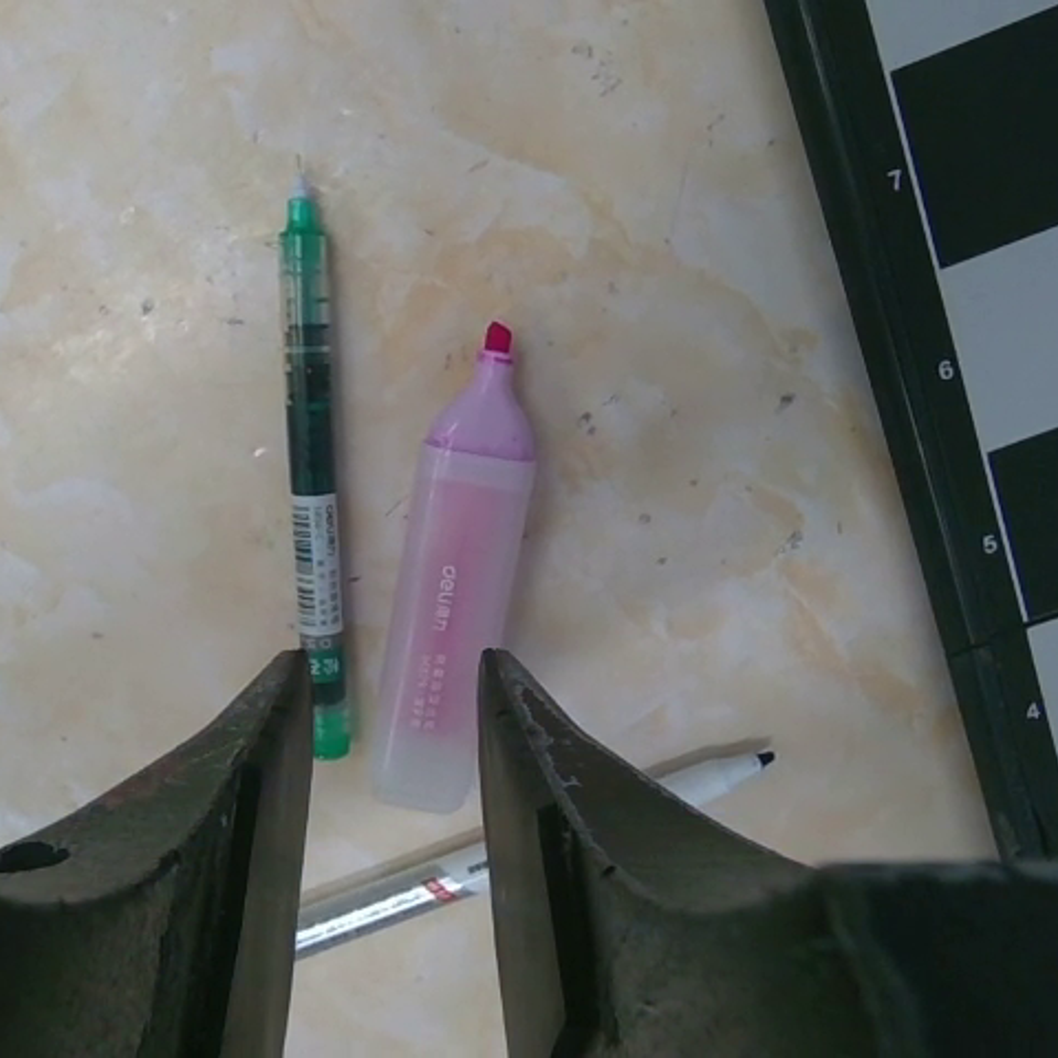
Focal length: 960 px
longest extent of the pink highlighter: 104 mm
the pink highlighter real width: 22 mm
depth reading for the green pen: 184 mm
depth reading for the pink highlighter: 189 mm
